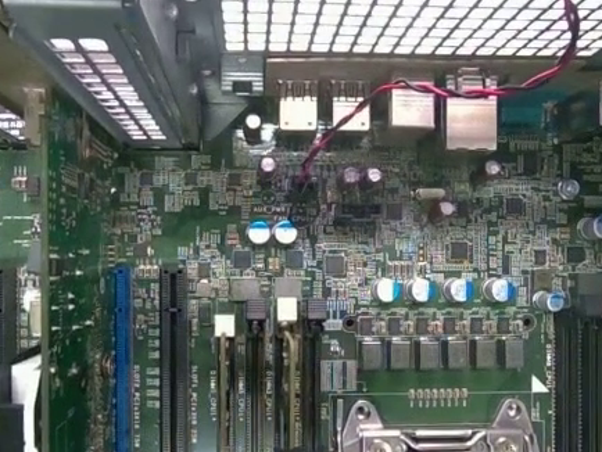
Query: What distance is the motherboard at <384, 221> from the camera at?
Result: Roughly 204 mm.
Query: What distance is the spot at pixel <95, 193> from the camera at?
Result: Roughly 159 mm.
Query: What distance is the spot at pixel <192, 426> from the camera at?
Result: Roughly 191 mm.
Query: What distance is the spot at pixel <64, 126> from the camera at?
Result: Roughly 137 mm.
Query: What distance is the spot at pixel <334, 164> from the camera at?
Result: Roughly 202 mm.
Query: What distance is the spot at pixel <143, 225> from the camera at?
Result: Roughly 196 mm.
